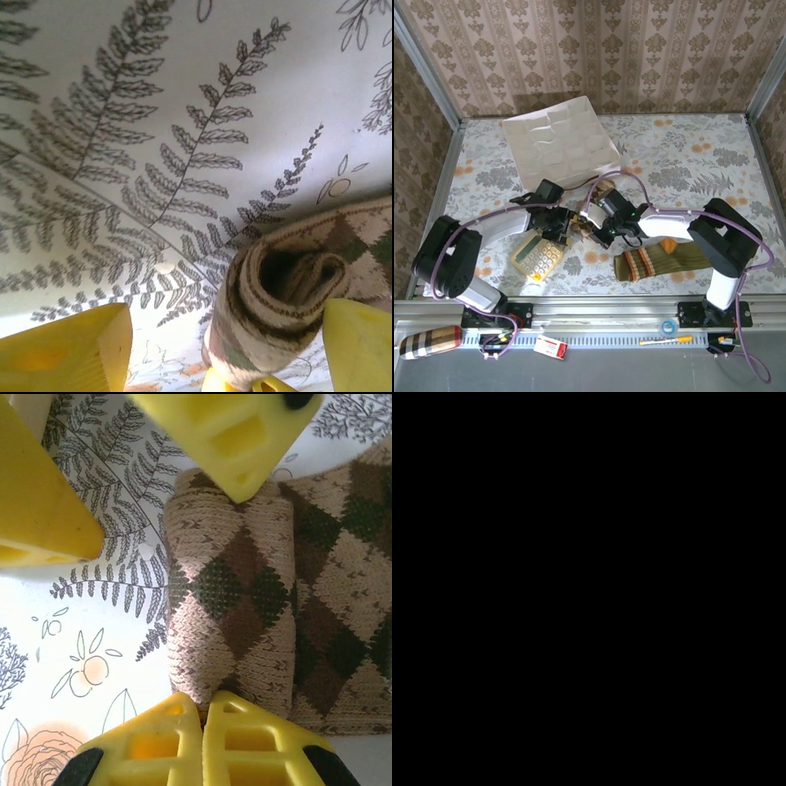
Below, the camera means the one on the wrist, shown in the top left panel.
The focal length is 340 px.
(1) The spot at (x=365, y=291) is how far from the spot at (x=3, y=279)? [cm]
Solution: Best guess: 11.6 centimetres.
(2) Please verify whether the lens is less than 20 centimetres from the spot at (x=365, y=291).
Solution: yep
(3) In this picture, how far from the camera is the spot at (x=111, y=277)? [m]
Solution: Around 0.102 metres.
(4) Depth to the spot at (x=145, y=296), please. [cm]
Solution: The spot at (x=145, y=296) sits about 11.6 centimetres away.
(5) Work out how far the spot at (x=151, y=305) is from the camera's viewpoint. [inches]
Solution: Its depth is about 4.8 inches.
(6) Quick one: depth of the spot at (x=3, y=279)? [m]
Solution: It's about 0.091 metres away.
